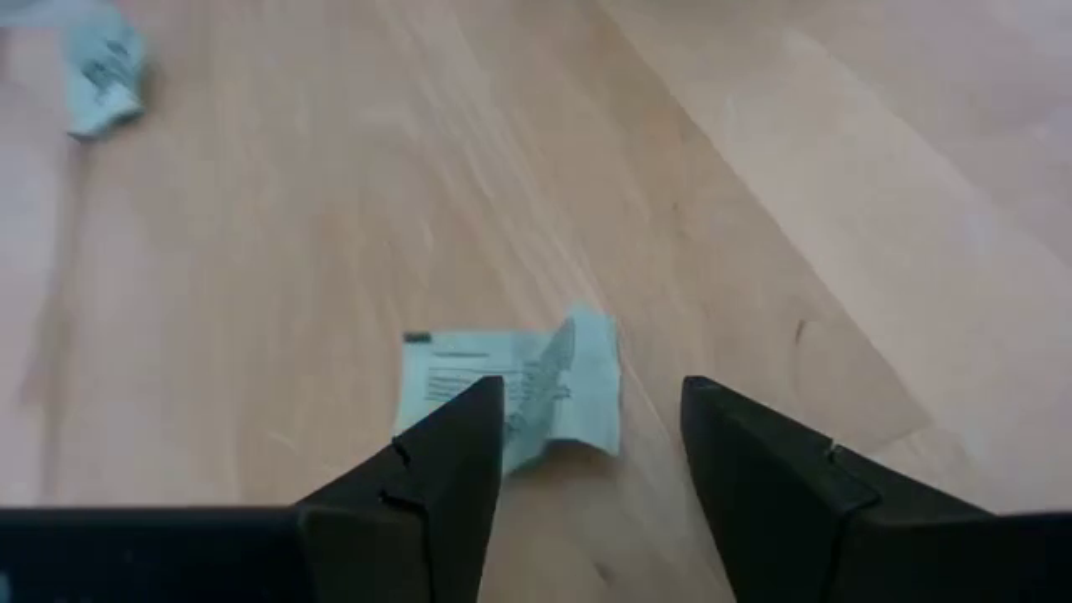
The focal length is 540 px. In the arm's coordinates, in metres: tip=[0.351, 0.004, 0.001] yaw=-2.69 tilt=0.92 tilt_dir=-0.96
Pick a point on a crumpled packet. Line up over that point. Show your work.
Crumpled packet: at (536, 389)
Spot straight below the gripper: (592, 400)
Offset right in the picture ≈ -0.012 m
Offset up in the picture ≈ 0.005 m
Picture right, in the arm's axes = (cos(yaw), sin(yaw)) = (cos(-2.69), sin(-2.69)) = (-0.900, -0.436)
Picture up, in the arm's axes = (-sin(yaw), cos(yaw)) = (0.436, -0.900)
Move = offset right * picture right + offset up * picture up = -0.012 * (-0.900, -0.436) + 0.005 * (0.436, -0.900) = (0.013, 0.001) m
Goal = tip + move = (0.351, 0.004) + (0.013, 0.001) = (0.364, 0.005) m
Distance to move = sqrt(0.013^2 + 0.001^2) = 0.013 m
Lined up already (within 0.02 m)? 0.013 < 0.02, so yes
